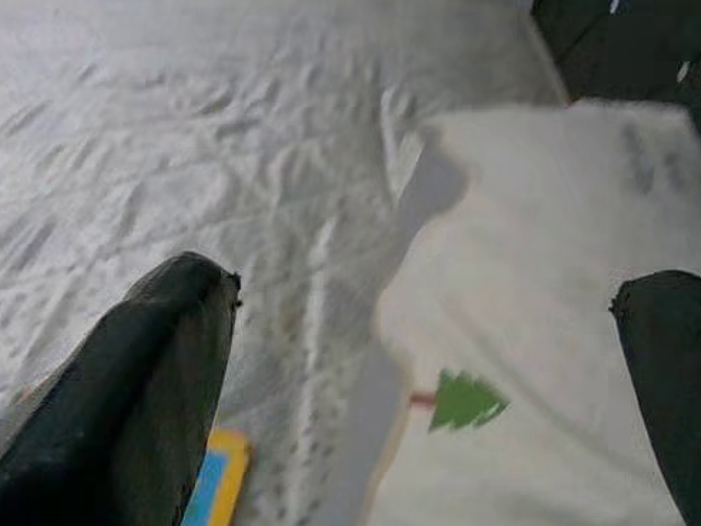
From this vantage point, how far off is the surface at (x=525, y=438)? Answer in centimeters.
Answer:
About 31.3 centimeters from the camera.
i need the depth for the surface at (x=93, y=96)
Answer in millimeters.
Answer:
727 millimeters.
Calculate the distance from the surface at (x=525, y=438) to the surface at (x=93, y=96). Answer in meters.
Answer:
I'd say 0.653 meters.
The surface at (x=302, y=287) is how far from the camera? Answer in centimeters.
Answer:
Somewhere near 56.4 centimeters.
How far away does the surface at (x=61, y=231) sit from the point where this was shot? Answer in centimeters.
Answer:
About 55.6 centimeters from the camera.
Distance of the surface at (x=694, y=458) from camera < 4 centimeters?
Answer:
no
